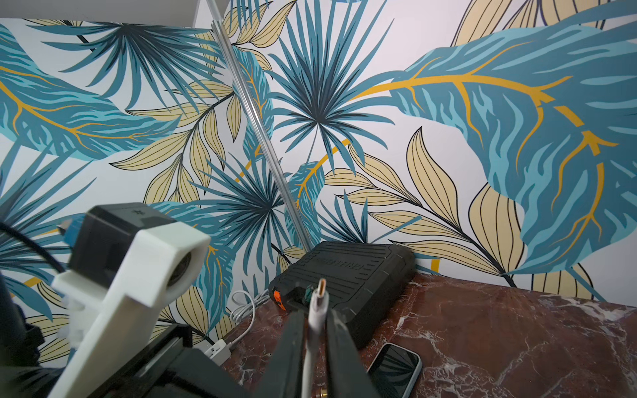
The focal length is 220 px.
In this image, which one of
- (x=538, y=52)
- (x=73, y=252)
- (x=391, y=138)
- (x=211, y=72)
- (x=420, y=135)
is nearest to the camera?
(x=73, y=252)

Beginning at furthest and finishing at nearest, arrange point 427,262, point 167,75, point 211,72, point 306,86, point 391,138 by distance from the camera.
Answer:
1. point 211,72
2. point 167,75
3. point 306,86
4. point 427,262
5. point 391,138

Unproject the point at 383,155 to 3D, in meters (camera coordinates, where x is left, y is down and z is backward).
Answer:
(-0.180, -0.097, -0.571)

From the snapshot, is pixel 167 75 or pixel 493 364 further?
pixel 167 75

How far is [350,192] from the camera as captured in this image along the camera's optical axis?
2.287ft

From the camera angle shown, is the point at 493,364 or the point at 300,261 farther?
the point at 300,261

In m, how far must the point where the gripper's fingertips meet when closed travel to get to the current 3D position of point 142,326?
0.09

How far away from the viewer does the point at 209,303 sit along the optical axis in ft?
2.40

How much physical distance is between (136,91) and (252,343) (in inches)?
29.92

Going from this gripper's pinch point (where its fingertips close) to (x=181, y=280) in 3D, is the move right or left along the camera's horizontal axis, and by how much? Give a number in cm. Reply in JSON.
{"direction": "left", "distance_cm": 6.6}

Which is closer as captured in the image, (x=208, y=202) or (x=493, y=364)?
(x=493, y=364)

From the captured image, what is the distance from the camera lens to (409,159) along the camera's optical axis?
1.727 feet

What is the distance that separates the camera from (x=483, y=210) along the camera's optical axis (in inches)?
17.79

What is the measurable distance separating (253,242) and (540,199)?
30.90 inches

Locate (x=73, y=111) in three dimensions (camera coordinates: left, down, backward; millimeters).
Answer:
(624, -204, -582)

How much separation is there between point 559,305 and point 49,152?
111.4 centimetres

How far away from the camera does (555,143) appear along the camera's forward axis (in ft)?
1.15

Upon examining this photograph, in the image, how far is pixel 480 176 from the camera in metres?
0.44

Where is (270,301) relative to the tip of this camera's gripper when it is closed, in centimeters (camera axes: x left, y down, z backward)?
(14.5, 28.8, -67.4)

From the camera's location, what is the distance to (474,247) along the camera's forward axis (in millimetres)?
488

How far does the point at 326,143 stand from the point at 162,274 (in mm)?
637

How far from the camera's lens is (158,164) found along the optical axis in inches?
26.93

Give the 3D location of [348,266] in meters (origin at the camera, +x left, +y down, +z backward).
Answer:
(-0.097, 0.180, -0.610)

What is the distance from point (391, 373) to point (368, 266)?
0.22m

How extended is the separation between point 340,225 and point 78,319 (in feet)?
2.32

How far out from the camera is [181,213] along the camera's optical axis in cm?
71.0

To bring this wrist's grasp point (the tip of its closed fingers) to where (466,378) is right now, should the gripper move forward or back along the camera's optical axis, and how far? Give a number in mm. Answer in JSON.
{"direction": "forward", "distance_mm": 240}
